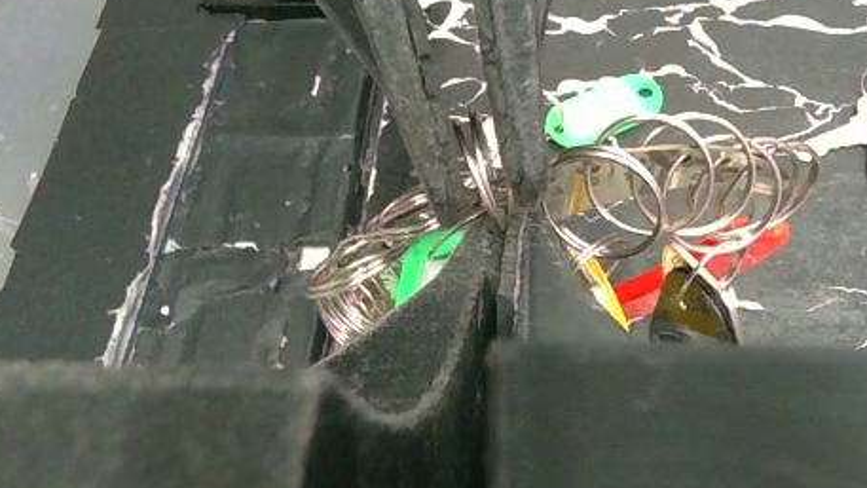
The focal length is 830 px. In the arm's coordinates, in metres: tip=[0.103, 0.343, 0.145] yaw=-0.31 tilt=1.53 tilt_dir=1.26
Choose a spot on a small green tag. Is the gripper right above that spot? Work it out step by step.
Small green tag: at (623, 95)
Going straight down, the gripper lands at: (532, 447)
Error right in the picture ≈ 0.037 m
Error up in the picture ≈ 0.131 m
Picture right, in the arm's axes = (cos(yaw), sin(yaw)) = (cos(-0.31), sin(-0.31)) = (0.952, -0.305)
Picture up, in the arm's axes = (-sin(yaw), cos(yaw)) = (0.305, 0.952)
Move = error right · picture right + error up · picture up = 0.037 · (0.952, -0.305) + 0.131 · (0.305, 0.952) = (0.075, 0.113) m
Target = tip + move = (0.103, 0.343) + (0.075, 0.113) = (0.178, 0.456) m
Distance to move = √(0.075² + 0.113²) = 0.136 m
Lined up (within 0.02 m)? 0.136 ≥ 0.02, so no
